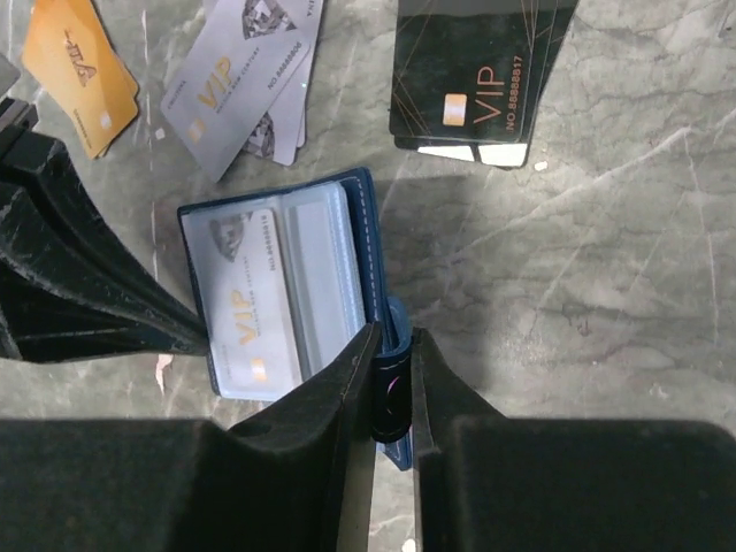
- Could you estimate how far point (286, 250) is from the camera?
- 219 mm
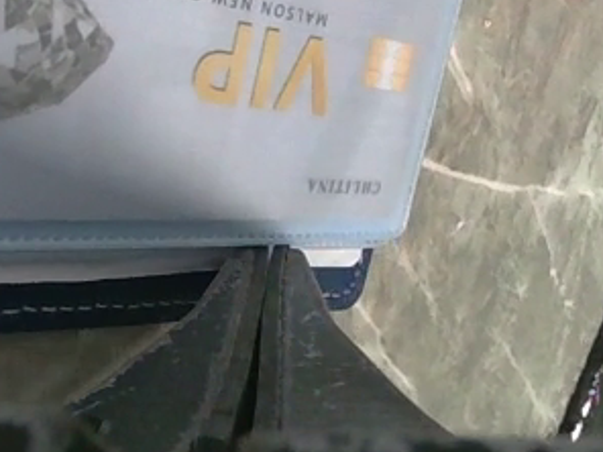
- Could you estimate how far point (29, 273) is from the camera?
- 121 mm
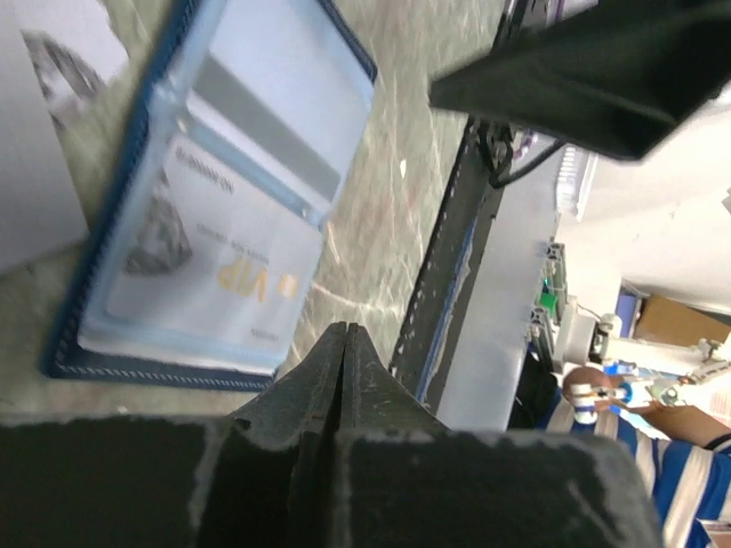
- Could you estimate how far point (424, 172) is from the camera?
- 326 mm
